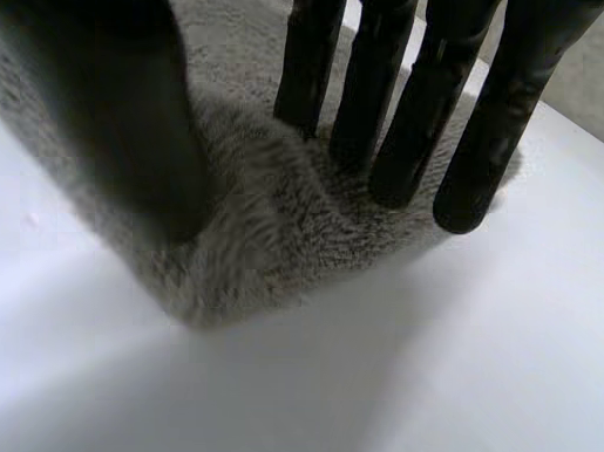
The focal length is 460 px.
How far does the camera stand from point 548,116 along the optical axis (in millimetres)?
549

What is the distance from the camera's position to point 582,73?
0.557 metres

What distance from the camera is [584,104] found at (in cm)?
56.2

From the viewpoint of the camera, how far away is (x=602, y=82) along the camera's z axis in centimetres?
54.5
